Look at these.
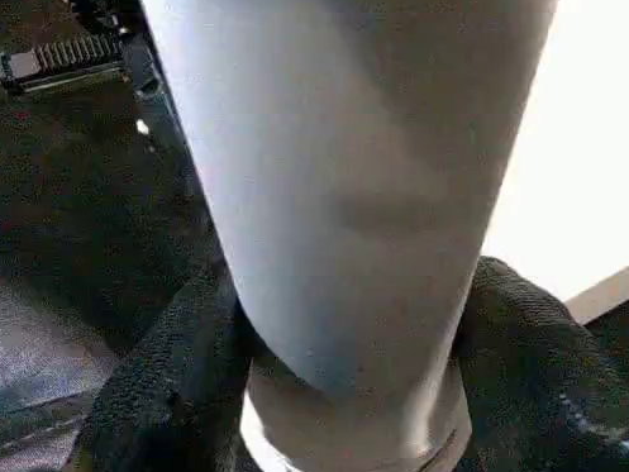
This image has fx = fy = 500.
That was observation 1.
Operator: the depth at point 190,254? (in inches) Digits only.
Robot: 7.7
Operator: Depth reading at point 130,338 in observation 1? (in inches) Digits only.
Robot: 6.9
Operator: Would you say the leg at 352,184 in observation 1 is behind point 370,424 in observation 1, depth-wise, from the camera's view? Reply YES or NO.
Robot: NO
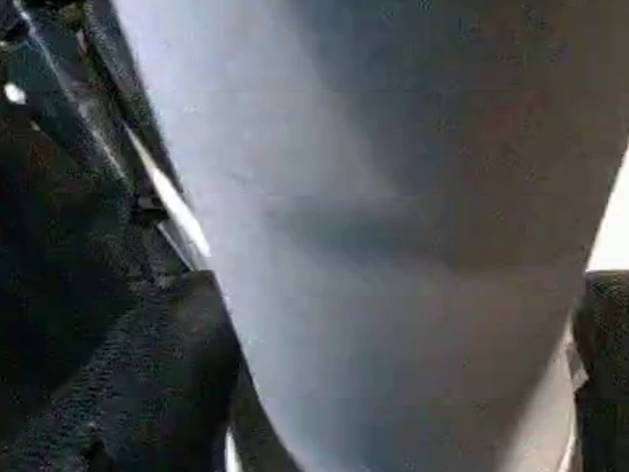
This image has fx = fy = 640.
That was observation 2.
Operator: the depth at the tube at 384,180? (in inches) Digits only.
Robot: 2.0
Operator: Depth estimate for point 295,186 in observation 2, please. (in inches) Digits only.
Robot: 2.1
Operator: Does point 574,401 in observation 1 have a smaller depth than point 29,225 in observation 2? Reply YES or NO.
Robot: YES
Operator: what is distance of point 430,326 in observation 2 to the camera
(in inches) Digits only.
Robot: 2.5
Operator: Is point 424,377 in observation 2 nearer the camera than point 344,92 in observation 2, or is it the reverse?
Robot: point 344,92 in observation 2
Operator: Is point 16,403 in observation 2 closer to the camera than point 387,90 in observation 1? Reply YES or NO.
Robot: NO
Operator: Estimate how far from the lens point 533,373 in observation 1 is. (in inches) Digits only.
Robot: 2.8
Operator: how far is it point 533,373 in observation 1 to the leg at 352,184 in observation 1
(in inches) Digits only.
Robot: 1.6
